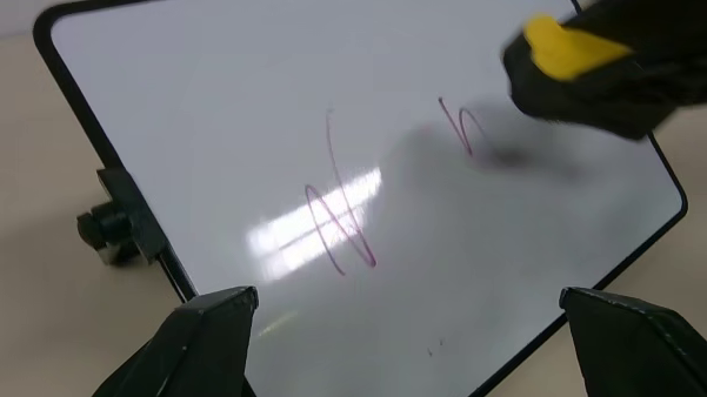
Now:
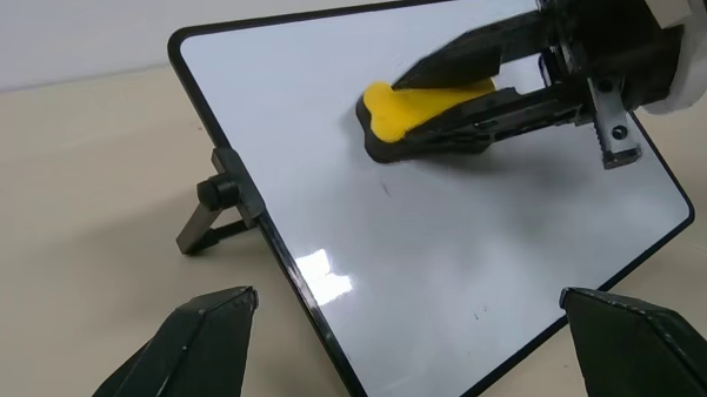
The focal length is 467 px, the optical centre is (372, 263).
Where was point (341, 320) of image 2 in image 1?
[263, 374]
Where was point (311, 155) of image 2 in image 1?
[227, 169]
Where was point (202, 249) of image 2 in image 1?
[128, 259]
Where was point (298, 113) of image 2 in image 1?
[211, 114]
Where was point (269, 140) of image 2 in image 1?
[173, 153]
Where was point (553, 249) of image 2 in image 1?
[525, 262]
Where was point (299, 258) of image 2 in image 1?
hidden
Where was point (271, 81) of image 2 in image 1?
[175, 74]
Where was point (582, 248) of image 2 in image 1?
[560, 257]
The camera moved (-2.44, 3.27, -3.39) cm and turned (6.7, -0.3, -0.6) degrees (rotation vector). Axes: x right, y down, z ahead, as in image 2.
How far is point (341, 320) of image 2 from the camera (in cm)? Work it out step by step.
Same point in image 1: (263, 374)
Lens distortion: small
Without the rotation = (263, 374) rotated by (-6.7, 0.3, 0.6) degrees = (260, 432)
Shift in y = 432 - 320 = 112 px
Pixels from centre = 432 - 263 = 169 px
Depth = (focal length * move down - pixels from centre * move ahead) / shift = (467 * 3.27 - 169 * (-3.39)) / 112 = (1527.09 - (-572.91)) / 112 = 2100 / 112 = 18.8 cm
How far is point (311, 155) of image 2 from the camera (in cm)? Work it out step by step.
Same point in image 1: (227, 169)
Lens distortion: small
Without the rotation = (227, 169) rotated by (-6.7, 0.3, 0.6) degrees = (233, 223)
Shift in x = 233 - 311 = -78 px
Pixels from centre = 233 - 372 = -139 px
Depth = (focal length * move right - pixels from centre * move ahead) / shift = (467 * (-2.44) - (-139) * (-3.39)) / (-78) = (-1139.48 - 471.21) / (-78) = -1610.69 / (-78) = 20.6 cm
